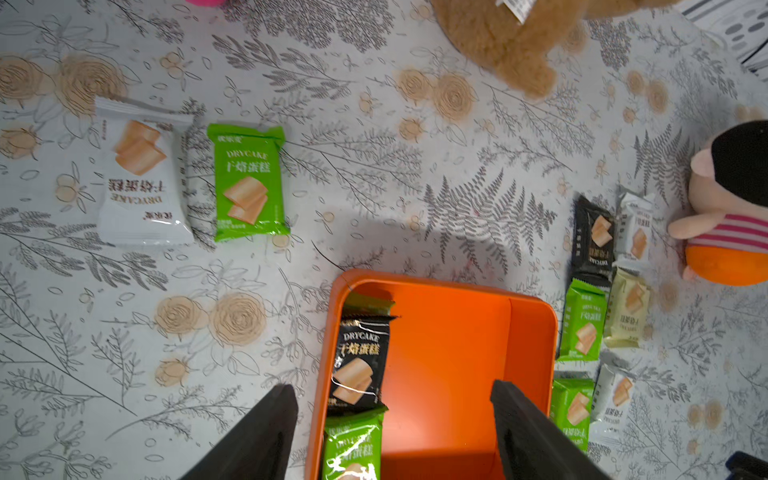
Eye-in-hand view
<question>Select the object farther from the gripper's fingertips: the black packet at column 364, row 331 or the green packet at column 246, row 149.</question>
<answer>The green packet.</answer>
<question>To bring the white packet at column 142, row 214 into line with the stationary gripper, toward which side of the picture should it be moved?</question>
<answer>Right.</answer>
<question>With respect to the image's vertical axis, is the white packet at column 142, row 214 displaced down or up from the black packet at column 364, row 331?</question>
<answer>Up.</answer>
